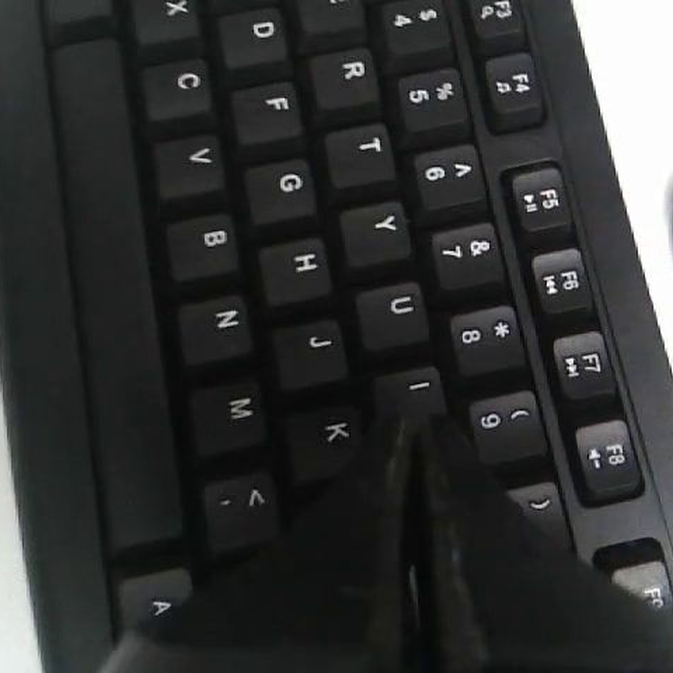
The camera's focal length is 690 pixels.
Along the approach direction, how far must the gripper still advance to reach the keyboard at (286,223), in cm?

5.0 cm

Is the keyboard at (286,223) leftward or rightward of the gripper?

Left

